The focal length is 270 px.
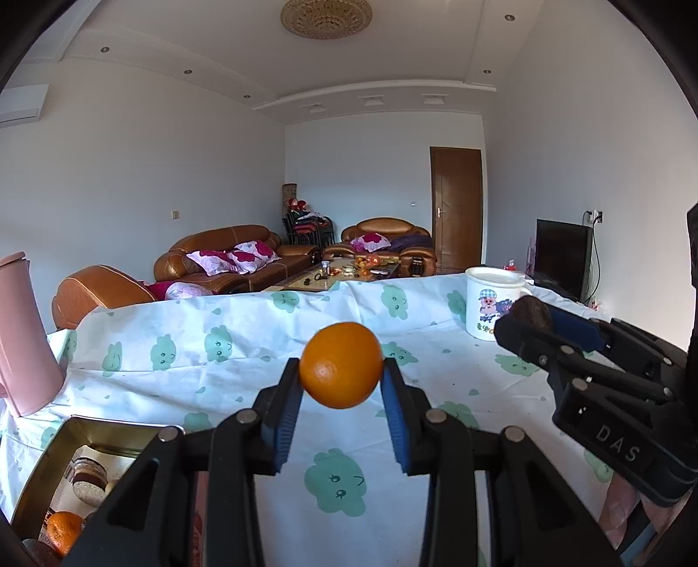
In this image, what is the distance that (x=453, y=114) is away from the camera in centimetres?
339.3

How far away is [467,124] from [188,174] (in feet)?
13.925

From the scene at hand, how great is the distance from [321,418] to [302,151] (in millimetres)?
4981

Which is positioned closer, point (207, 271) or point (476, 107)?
point (207, 271)

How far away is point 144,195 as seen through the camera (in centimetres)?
198.1

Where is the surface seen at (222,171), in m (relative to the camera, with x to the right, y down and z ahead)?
(-1.582, -1.692, 3.018)

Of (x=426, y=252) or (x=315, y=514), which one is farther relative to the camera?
(x=426, y=252)

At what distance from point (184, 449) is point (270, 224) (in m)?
4.463

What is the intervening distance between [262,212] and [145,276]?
2274 millimetres

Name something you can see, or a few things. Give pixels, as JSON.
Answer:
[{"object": "gold tin", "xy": [87, 432]}]

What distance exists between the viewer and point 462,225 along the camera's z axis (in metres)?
3.938

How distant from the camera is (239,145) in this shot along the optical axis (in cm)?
322.7

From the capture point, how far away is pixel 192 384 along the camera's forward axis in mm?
279

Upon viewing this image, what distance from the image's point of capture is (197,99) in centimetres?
227.5

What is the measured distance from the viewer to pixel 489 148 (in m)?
3.255

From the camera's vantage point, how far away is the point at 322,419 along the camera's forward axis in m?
0.236

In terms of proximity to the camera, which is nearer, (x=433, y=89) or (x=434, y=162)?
(x=433, y=89)

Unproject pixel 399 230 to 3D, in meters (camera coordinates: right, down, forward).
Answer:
(0.867, -1.019, 3.843)
